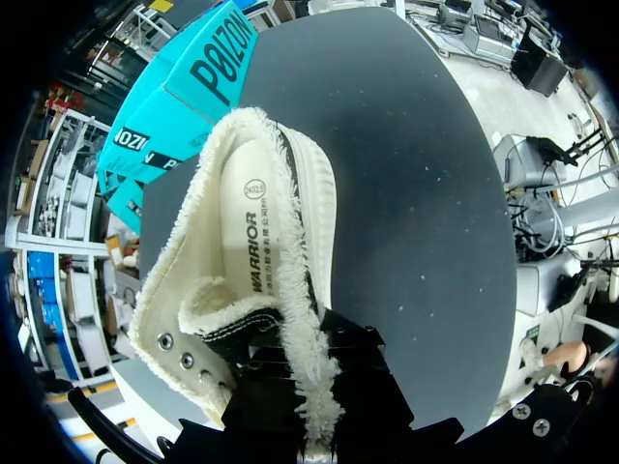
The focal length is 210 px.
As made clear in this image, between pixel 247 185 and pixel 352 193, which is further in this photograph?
pixel 352 193

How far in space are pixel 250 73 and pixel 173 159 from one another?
230 mm

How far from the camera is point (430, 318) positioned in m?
0.184

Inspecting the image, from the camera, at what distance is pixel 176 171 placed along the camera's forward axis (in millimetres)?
323

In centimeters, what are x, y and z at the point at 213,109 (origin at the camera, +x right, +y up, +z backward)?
(-15.1, 18.9, -23.1)

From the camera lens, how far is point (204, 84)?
202mm

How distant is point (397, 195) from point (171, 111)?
30.9 cm

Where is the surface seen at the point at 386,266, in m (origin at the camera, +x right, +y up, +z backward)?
(0.075, -0.030, -0.205)

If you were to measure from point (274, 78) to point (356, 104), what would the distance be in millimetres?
172

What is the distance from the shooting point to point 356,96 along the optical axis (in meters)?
0.233

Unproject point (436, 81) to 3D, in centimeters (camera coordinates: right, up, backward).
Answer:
(18.4, 23.7, -20.0)

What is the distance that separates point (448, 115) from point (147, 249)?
59.3 cm

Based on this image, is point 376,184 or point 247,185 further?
point 376,184

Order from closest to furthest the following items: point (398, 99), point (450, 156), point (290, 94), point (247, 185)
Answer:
point (247, 185)
point (450, 156)
point (398, 99)
point (290, 94)

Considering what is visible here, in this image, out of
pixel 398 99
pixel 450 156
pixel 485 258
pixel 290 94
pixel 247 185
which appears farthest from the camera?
pixel 290 94

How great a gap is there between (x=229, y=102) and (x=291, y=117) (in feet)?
0.396

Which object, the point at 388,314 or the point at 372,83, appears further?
the point at 372,83

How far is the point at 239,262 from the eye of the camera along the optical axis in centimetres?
11.5

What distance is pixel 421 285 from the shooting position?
0.192m

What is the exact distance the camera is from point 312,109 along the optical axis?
0.818ft

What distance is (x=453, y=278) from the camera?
0.596 feet

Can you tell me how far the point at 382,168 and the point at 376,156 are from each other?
0.018m

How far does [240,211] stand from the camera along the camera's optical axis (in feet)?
0.373
